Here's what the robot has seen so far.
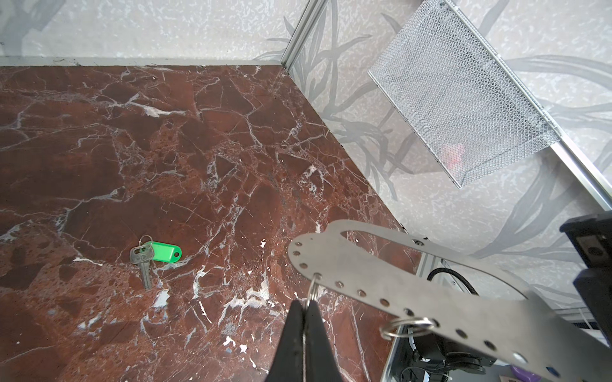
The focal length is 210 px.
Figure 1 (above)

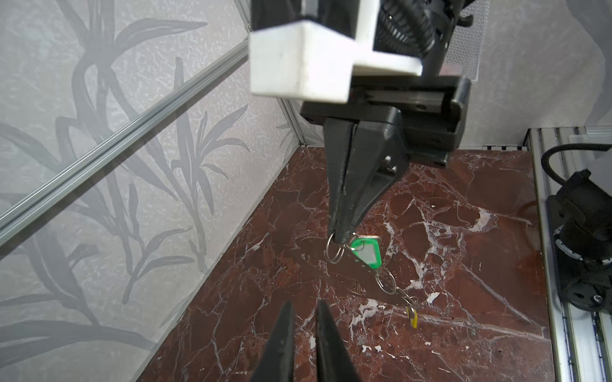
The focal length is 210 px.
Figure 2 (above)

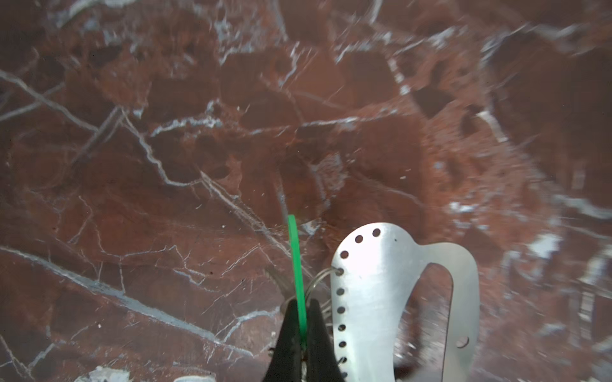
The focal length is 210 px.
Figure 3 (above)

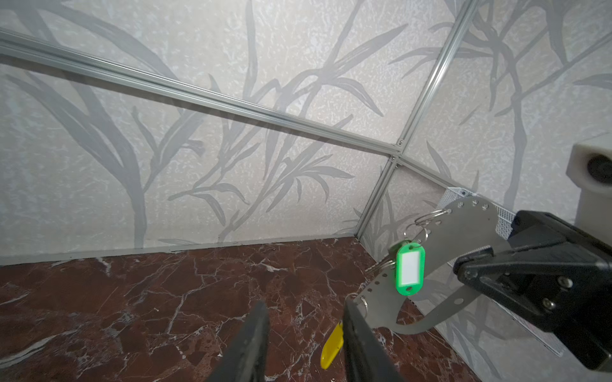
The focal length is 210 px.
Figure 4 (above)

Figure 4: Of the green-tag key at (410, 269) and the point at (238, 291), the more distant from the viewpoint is the point at (238, 291).
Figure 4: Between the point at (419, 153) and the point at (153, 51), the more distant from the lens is the point at (419, 153).
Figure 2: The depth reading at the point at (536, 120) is 54 cm.
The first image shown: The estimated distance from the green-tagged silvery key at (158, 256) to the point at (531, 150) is 72 cm.
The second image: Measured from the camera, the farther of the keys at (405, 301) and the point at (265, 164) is the point at (265, 164).
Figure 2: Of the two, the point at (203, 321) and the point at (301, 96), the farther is the point at (203, 321).
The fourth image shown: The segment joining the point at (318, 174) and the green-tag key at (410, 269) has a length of 59 cm.
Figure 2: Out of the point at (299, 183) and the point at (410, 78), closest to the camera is the point at (410, 78).
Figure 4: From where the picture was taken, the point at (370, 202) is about 95 cm away.
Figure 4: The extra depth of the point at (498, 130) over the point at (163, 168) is 11 cm.
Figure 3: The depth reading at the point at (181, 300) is 16 cm.
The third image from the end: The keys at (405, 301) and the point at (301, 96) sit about 45 cm from each other.
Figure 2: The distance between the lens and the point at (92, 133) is 44 cm.
